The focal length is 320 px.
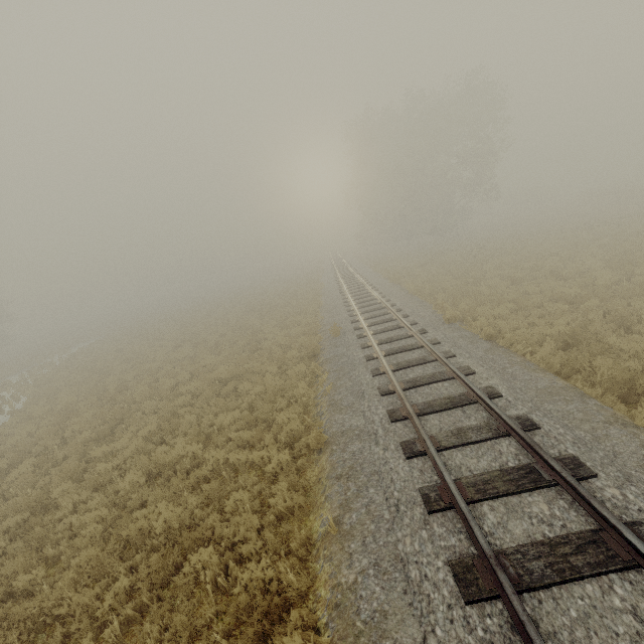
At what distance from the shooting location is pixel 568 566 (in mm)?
3680

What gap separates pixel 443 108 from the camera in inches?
1361

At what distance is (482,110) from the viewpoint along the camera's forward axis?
33.8 meters

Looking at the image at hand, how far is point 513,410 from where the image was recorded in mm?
6551

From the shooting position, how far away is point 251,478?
727 cm

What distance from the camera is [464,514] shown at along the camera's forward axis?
4.41 m

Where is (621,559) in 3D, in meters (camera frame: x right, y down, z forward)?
(3.35, 2.66, 3.60)

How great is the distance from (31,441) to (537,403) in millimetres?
17436

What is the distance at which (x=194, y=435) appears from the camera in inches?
376

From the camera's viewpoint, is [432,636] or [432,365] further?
[432,365]

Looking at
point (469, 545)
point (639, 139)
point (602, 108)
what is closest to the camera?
point (469, 545)

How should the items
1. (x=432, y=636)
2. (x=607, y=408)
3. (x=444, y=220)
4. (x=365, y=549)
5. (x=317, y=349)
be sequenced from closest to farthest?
(x=432, y=636)
(x=365, y=549)
(x=607, y=408)
(x=317, y=349)
(x=444, y=220)

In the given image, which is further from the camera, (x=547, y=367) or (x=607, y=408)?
(x=547, y=367)

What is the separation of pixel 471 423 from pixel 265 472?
4.79m

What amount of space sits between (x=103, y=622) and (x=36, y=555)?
8.78ft

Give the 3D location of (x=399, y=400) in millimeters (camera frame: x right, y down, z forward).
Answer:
(1923, 1948, 7941)

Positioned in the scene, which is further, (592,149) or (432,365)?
(592,149)

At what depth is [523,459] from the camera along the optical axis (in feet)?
17.5

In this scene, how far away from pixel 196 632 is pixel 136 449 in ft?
19.7

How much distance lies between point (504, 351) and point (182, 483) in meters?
9.25
